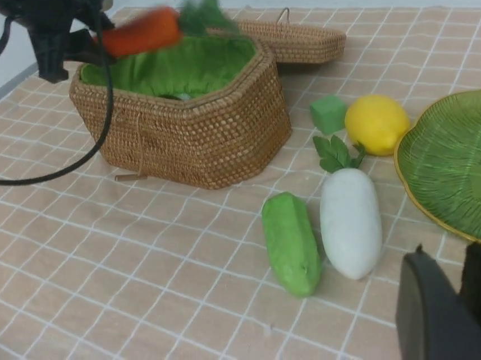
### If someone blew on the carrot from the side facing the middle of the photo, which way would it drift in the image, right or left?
left

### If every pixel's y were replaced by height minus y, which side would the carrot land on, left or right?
left

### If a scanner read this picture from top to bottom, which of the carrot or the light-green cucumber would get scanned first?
the carrot

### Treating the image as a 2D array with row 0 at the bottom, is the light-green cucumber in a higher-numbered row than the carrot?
no

